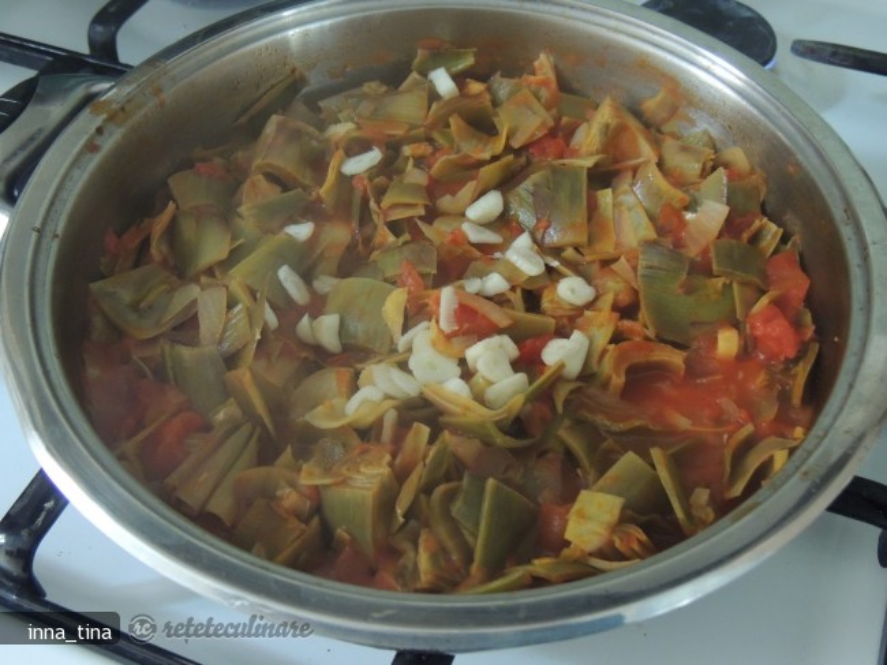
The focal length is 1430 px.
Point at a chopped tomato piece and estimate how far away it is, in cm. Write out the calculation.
Location: (169, 444)
Opposite edges: (146, 475), (194, 411)
Span in pixels = √((194 − 146)² + (475 − 411)²) = 80 px
Real span ≈ 2.6 cm
Distance = focal length × real span ÷ span in pixels = 1430 × 2.6 ÷ 80 = 46.5 cm
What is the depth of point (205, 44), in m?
0.543
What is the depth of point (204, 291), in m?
0.518
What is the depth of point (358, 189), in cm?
55.5
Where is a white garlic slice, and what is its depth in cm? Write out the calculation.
Location: (489, 347)
Opposite edges: (466, 357), (516, 344)
Span in pixels = √((516 − 466)² + (357 − 344)²) = 52 px
Real span ≈ 1.8 cm
Distance = focal length × real span ÷ span in pixels = 1430 × 1.8 ÷ 52 = 49.5 cm
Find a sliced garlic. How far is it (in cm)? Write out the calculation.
Location: (430, 362)
Opposite edges: (412, 342), (446, 380)
Span in pixels = √((446 − 412)² + (380 − 342)²) = 51 px
Real span ≈ 1.8 cm
Distance = focal length × real span ÷ span in pixels = 1430 × 1.8 ÷ 51 = 50.5 cm
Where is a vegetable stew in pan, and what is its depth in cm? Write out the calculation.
Location: (455, 329)
Opposite edges: (83, 346), (809, 318)
Span in pixels = √((809 − 83)² + (346 − 318)²) = 727 px
Real span ≈ 25.7 cm
Distance = focal length × real span ÷ span in pixels = 1430 × 25.7 ÷ 727 = 50.6 cm
